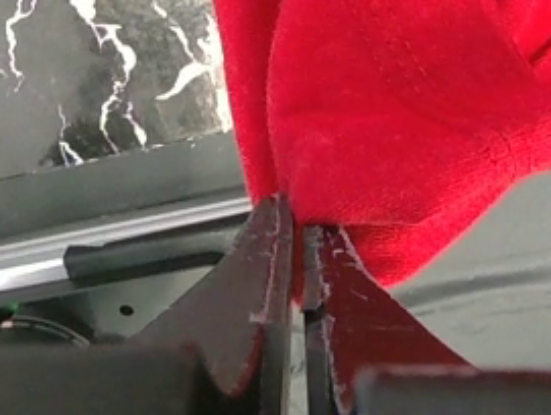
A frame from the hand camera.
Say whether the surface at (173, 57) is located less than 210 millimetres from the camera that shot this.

Nope

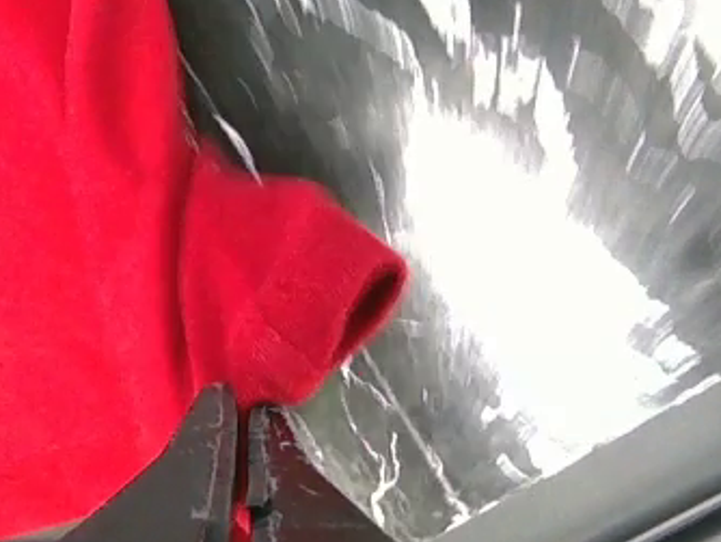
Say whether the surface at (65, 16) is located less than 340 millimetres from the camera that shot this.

Yep

